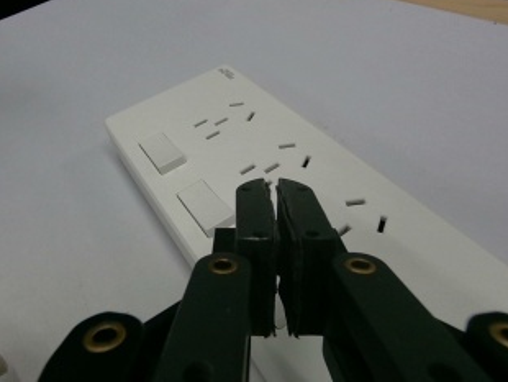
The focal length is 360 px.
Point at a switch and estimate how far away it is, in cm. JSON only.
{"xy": [210, 212], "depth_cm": 14.7}
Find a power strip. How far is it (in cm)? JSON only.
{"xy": [210, 136], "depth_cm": 17.9}
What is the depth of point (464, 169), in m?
0.178
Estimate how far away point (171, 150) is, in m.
0.174
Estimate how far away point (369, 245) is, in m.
0.129
